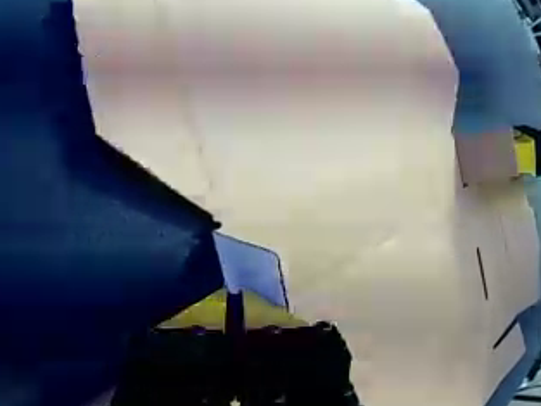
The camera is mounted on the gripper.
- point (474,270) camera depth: 23.2 cm.
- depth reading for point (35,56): 10.4 cm.
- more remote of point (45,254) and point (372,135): Point (372,135).
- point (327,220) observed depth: 16.3 cm.
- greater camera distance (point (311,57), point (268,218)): Point (311,57).
